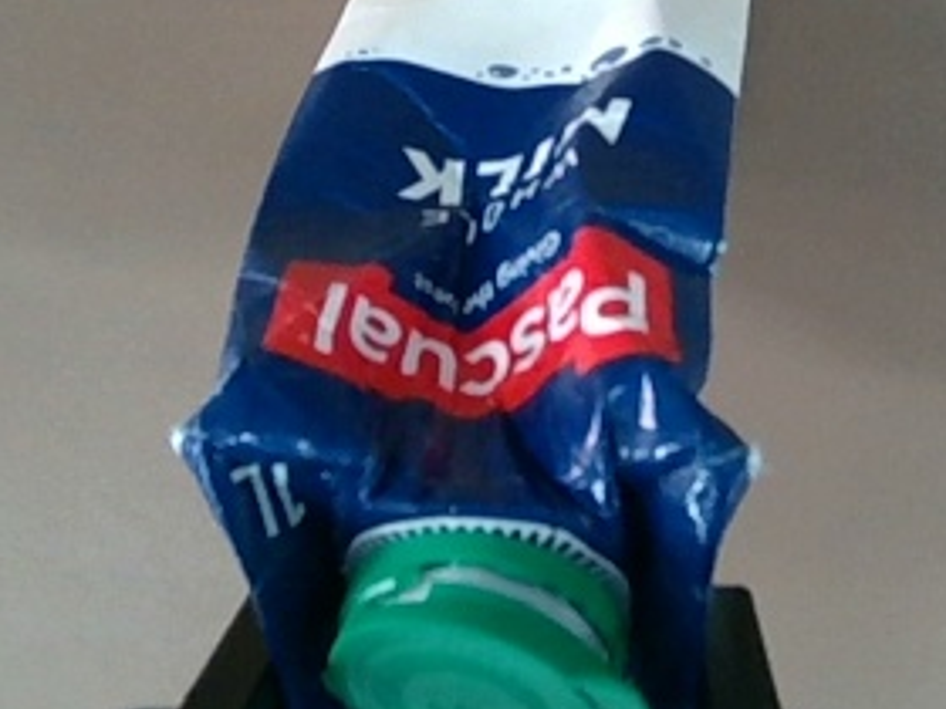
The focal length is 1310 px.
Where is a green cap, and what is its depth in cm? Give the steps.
Position in the image: (491, 660)
Opposite edges: (329, 658), (626, 658)
Span in pixels = 626 - 329 = 297 px
Real span ≈ 3.1 cm
Distance from the camera = focal length · real span / span in pixels = 1310 · 3.1 / 297 = 13.7 cm
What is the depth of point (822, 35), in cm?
30.2
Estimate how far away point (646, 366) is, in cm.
13.9
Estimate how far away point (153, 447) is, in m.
0.386
